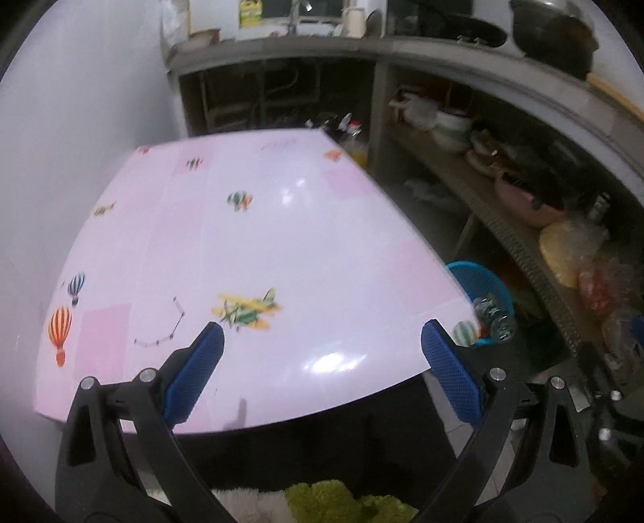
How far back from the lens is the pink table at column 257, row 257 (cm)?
About 28 cm.
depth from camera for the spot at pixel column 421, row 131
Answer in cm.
Close to 94 cm.
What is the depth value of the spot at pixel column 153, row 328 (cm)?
I'd say 21 cm.
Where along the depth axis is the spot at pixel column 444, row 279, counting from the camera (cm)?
It's 26 cm away.
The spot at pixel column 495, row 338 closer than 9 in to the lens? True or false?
false
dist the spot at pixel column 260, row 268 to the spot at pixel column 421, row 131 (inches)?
Around 40 in, point to point.
